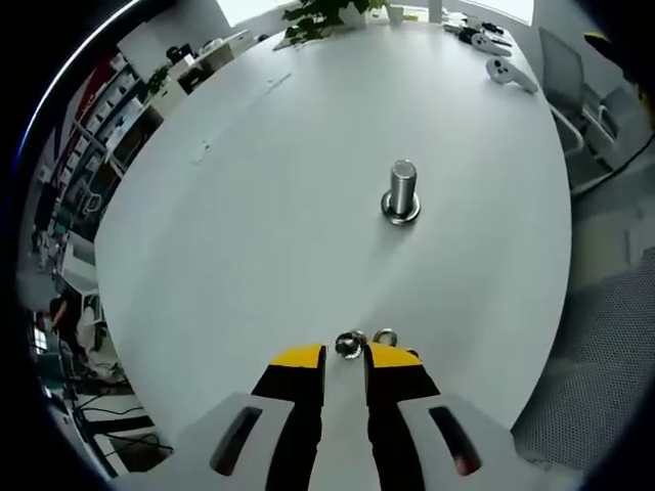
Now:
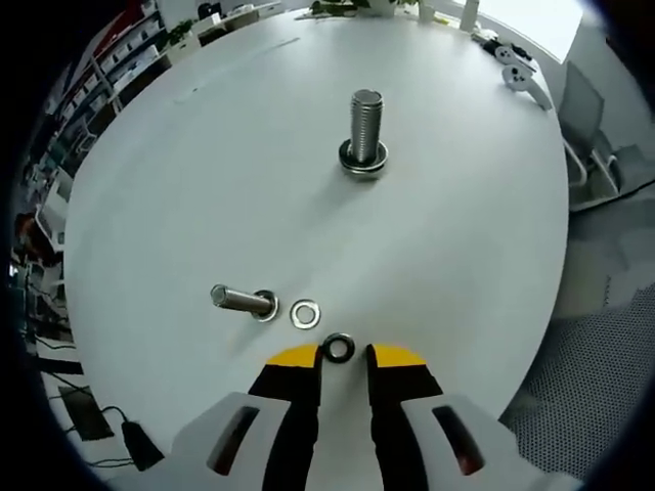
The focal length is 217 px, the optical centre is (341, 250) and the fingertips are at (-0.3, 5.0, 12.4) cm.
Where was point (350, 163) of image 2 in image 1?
[391, 215]
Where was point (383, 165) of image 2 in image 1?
[418, 212]
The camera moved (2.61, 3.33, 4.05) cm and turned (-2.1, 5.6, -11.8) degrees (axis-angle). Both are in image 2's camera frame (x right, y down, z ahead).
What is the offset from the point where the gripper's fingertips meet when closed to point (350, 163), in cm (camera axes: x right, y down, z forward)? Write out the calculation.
Same point in image 1: (391, 215)
Lens distortion: too large to triangulate
Depth ≈ 14.3 cm
Right of the camera ≈ 0.6 cm
Down from the camera ≈ -6.1 cm
Offset = (right, down, depth) − fingertips = (0.6, -6.1, 14.3) − (-0.3, 5.0, 12.4) = (0.9, -11.1, 1.9) cm
Would the fingertips close on that exact spot? no
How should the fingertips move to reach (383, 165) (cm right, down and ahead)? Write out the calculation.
Same point in image 1: (418, 212)
Lens distortion: too large to triangulate
Depth ≈ 14.4 cm
Right of the camera ≈ 3.0 cm
Down from the camera ≈ -6.0 cm
Offset = (right, down, depth) − fingertips = (3.0, -6.0, 14.4) − (-0.3, 5.0, 12.4) = (3.3, -11.0, 2.0) cm
Would the fingertips close on that exact spot? no
